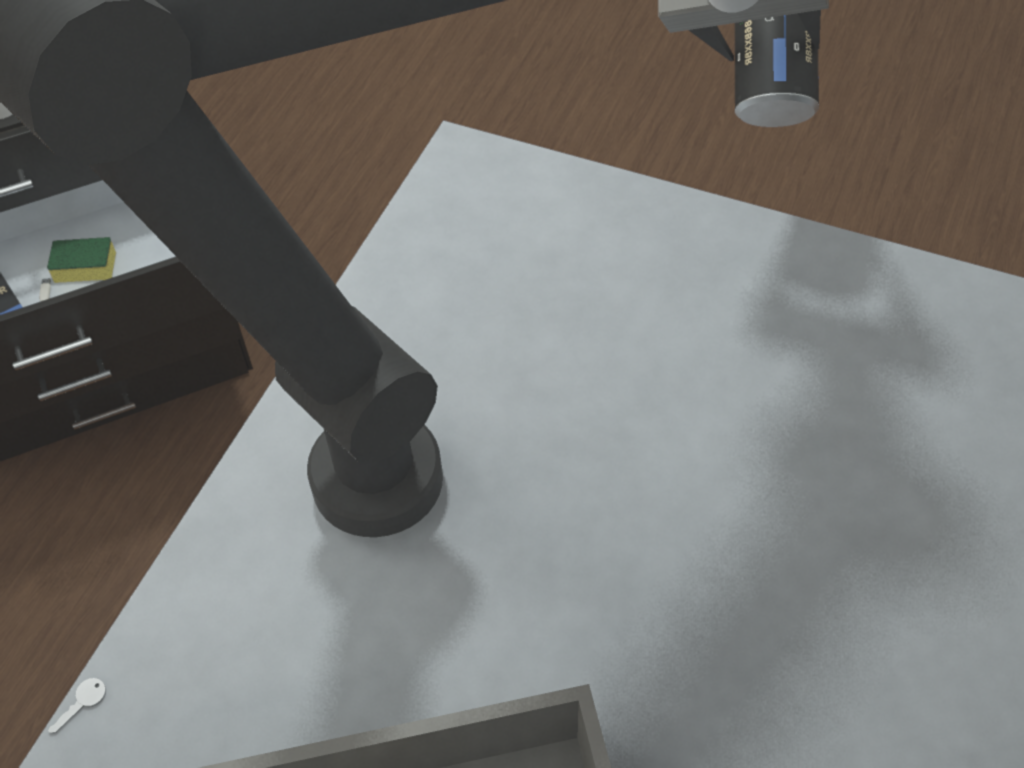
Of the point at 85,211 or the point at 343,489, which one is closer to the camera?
the point at 343,489

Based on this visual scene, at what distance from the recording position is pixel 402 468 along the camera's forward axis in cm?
105.9

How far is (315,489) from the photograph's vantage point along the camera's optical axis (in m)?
1.070

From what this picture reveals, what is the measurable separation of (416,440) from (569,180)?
371mm

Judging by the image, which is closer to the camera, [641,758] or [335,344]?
[335,344]

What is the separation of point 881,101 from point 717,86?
0.338 m

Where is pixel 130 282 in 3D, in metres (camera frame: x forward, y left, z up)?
(1.746, 0.519, 0.138)

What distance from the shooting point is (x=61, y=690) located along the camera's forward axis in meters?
1.945

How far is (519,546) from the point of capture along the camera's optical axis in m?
1.070

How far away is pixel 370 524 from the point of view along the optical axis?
1058 millimetres

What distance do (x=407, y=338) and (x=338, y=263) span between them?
127.0cm

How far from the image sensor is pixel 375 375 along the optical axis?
945mm

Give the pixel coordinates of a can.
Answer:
[775,72]

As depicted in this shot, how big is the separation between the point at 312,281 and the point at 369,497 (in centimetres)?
27.7

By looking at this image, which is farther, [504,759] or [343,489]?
[343,489]

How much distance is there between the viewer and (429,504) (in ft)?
3.547

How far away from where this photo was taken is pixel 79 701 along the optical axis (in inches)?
39.29

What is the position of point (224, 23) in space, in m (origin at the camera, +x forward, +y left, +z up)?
(0.651, 0.146, 0.183)
